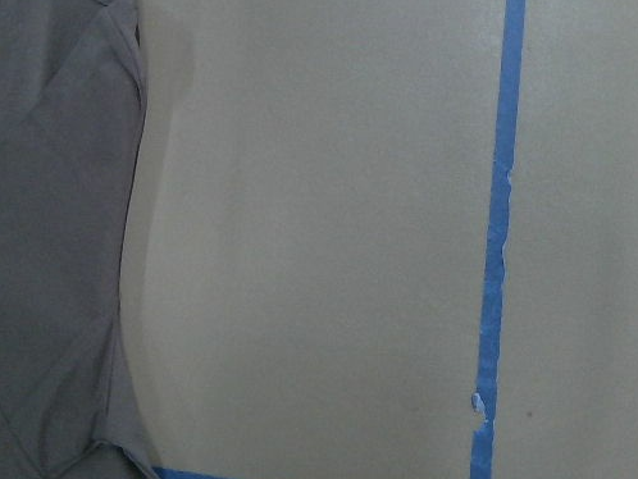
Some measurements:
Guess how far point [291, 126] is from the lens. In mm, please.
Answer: 329
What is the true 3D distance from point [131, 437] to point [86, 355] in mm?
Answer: 50
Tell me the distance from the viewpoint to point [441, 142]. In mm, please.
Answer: 316
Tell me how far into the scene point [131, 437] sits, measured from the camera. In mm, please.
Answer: 318
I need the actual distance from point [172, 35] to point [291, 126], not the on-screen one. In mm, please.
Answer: 93
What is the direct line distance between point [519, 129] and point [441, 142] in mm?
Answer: 40
